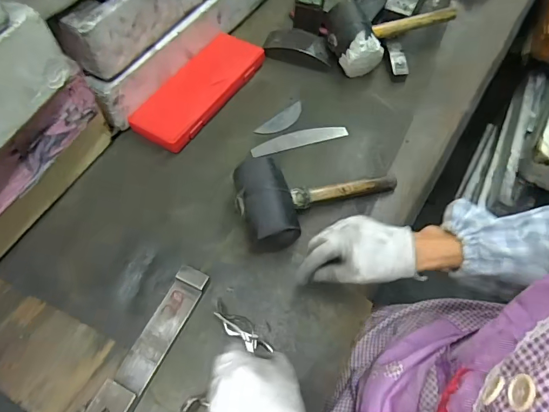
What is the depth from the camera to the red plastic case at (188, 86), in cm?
64.5
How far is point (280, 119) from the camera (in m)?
0.65
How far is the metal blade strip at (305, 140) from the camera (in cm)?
63.0
